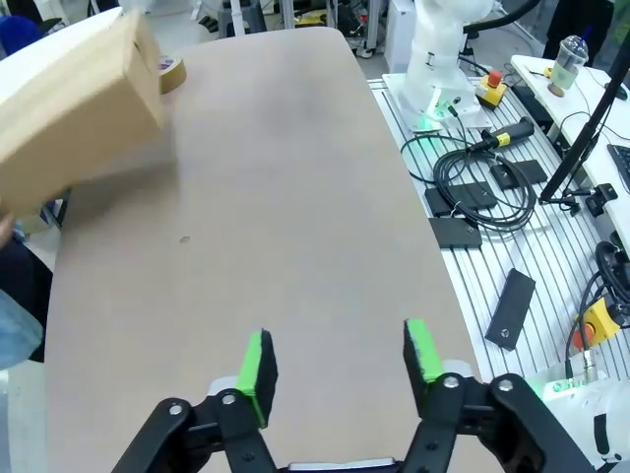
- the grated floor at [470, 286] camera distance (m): 0.611
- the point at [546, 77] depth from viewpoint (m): 0.849
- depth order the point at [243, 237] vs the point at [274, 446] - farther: point at [243, 237]
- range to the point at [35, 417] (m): 1.077
